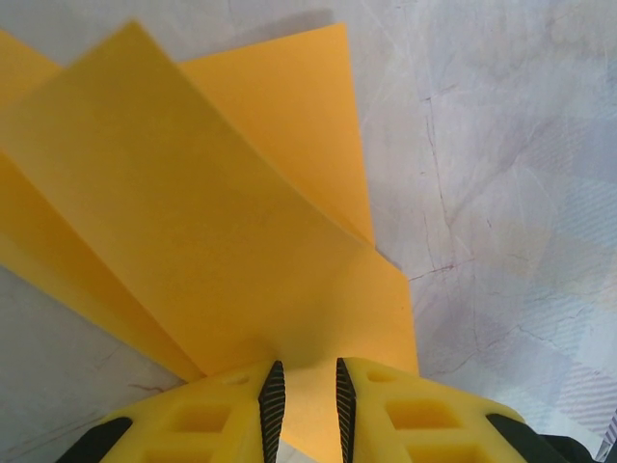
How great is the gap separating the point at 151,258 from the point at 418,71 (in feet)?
0.25

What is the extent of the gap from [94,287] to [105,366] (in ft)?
0.05

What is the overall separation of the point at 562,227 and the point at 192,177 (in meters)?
0.18

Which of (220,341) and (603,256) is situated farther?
(603,256)

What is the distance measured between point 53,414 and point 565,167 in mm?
193

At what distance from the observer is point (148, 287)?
0.221 ft

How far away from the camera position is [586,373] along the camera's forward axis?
0.31 m

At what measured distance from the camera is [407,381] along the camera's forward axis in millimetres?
75

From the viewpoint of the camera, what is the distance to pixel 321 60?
0.07 meters

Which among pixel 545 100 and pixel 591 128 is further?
pixel 591 128

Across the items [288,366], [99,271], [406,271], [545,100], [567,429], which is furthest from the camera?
[567,429]

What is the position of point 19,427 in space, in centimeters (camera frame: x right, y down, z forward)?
(-4.6, 3.2, 6.1)

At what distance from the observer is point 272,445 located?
0.08m

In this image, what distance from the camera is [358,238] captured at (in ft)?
0.31

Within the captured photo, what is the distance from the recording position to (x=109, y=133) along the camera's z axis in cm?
5.7

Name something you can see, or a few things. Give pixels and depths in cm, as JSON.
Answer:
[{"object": "sheet", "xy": [193, 212], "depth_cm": 6.8}, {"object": "pale tabletop", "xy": [501, 193], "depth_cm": 13.4}]

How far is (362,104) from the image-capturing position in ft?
0.28

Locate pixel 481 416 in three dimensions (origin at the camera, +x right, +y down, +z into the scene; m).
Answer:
(0.029, 0.030, 0.062)
